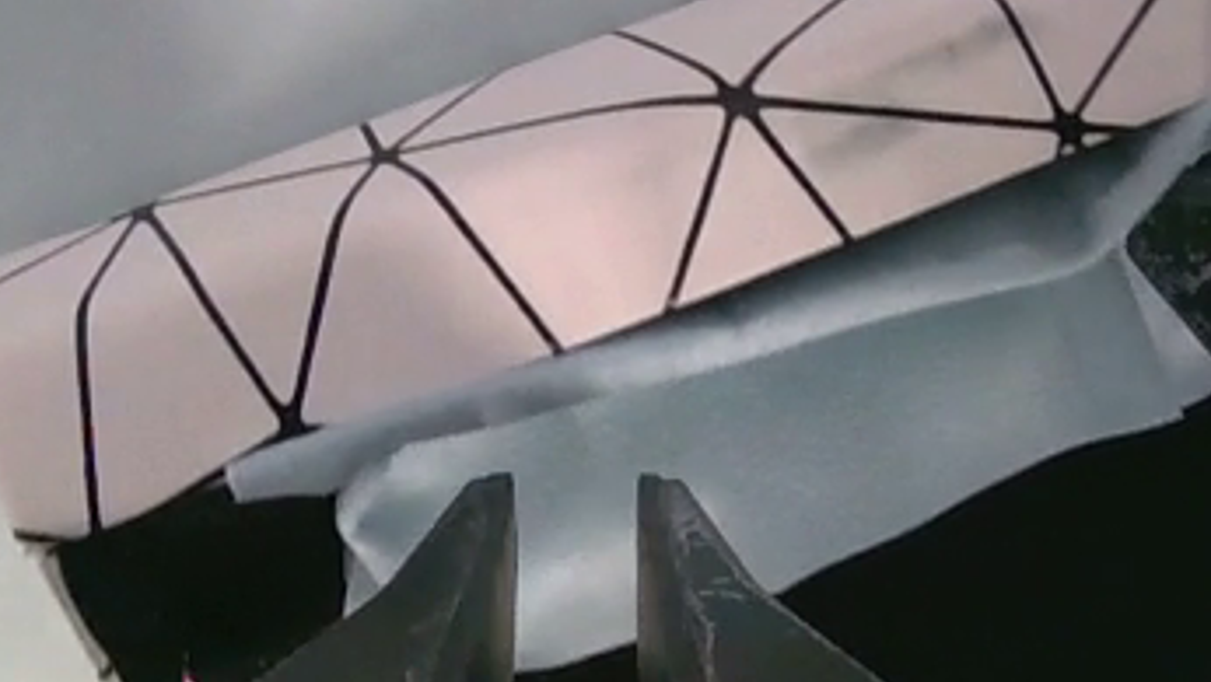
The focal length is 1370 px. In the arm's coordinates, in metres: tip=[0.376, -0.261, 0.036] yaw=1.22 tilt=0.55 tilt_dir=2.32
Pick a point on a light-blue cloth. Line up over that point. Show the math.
Light-blue cloth: pixel (855, 410)
Spot straight below the gripper: (550, 442)
Error right in the image ≈ 0.040 m
Error up in the image ≈ -0.002 m
Image right, in the arm's axes = (cos(yaw), sin(yaw)) = (cos(1.22), sin(1.22)) = (0.344, 0.939)
Image up, in the arm's axes = (-sin(yaw), cos(yaw)) = (-0.939, 0.344)
Move = error right * image right + error up * image up = 0.040 * (0.344, 0.939) + (-0.002) * (-0.939, 0.344) = (0.016, 0.037) m
Goal = tip + move = (0.376, -0.261) + (0.016, 0.037) = (0.392, -0.224) m
Distance to move = sqrt(0.016^2 + 0.037^2) = 0.040 m
Already lined up (within 0.02 m)? 0.040 >= 0.02, so no
